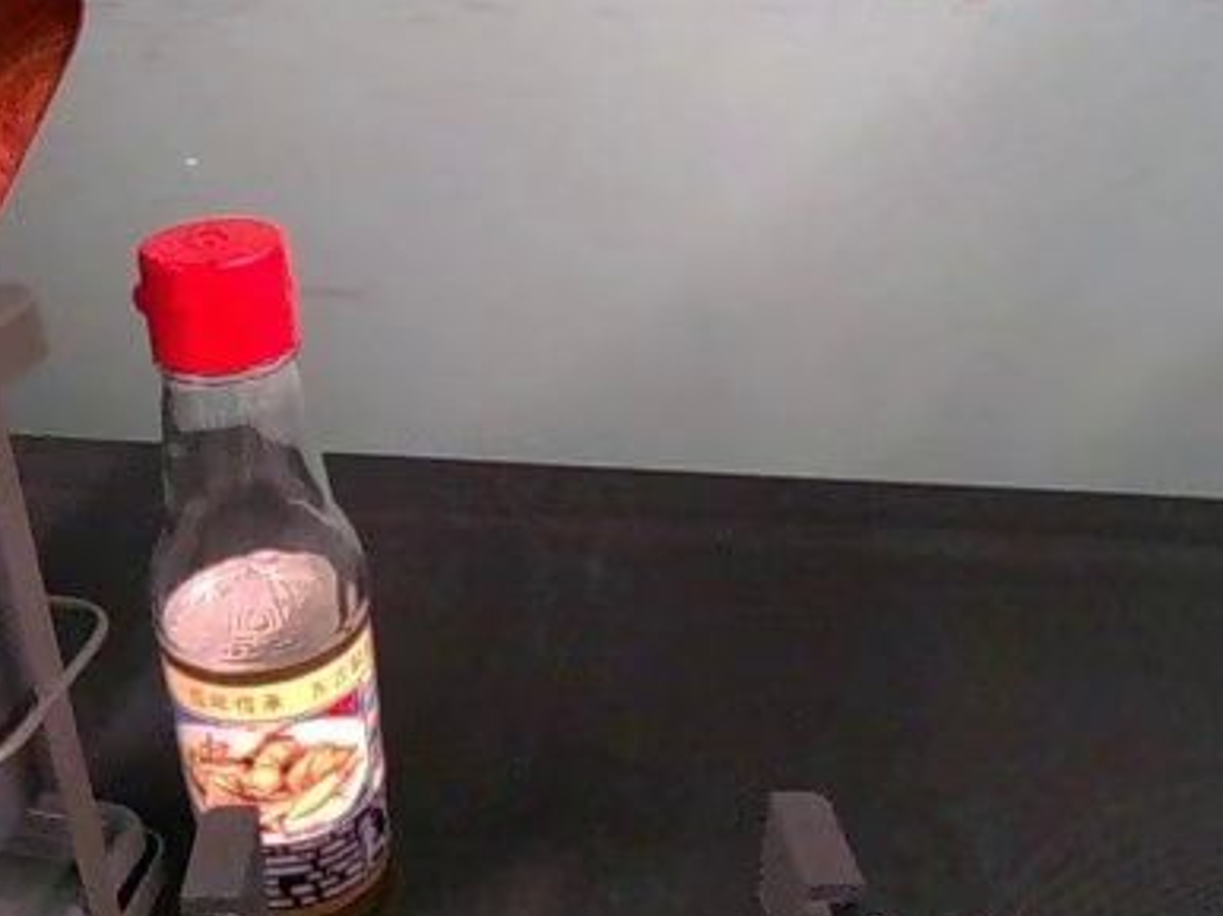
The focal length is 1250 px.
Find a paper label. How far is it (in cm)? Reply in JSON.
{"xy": [280, 746], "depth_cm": 28.8}
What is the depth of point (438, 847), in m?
0.341
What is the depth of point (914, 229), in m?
0.737
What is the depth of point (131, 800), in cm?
35.9
